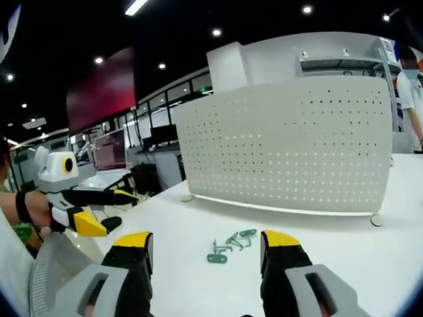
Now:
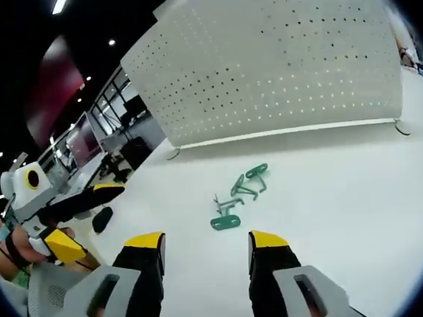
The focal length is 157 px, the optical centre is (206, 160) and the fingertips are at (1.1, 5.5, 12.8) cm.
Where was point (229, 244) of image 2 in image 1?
[218, 276]
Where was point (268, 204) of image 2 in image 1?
[249, 257]
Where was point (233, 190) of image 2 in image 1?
[228, 240]
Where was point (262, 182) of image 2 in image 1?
[249, 241]
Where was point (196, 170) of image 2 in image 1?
[203, 217]
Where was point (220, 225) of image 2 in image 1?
[212, 259]
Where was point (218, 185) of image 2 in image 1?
[218, 233]
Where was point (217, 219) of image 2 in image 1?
[211, 254]
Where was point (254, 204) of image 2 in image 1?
[239, 253]
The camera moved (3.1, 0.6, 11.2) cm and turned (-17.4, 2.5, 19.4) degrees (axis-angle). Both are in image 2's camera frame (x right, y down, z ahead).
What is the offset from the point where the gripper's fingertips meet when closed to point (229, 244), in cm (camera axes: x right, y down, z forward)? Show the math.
In image 1: (218, 276)
Lens distortion: too large to triangulate
Estimated depth ≈ 19.6 cm
Right of the camera ≈ 3.2 cm
Down from the camera ≈ 11.7 cm
Offset = (right, down, depth) - fingertips = (3.2, 11.7, 19.6) - (1.1, 5.5, 12.8) = (2.1, 6.2, 6.8) cm
Between the fingers? no
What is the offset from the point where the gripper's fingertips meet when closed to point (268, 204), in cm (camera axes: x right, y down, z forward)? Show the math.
In image 1: (249, 257)
Lens distortion: too large to triangulate
Estimated depth ≈ 21.7 cm
Right of the camera ≈ 9.4 cm
Down from the camera ≈ 6.6 cm
Offset = (right, down, depth) - fingertips = (9.4, 6.6, 21.7) - (1.1, 5.5, 12.8) = (8.3, 1.1, 8.9) cm
Between the fingers? no
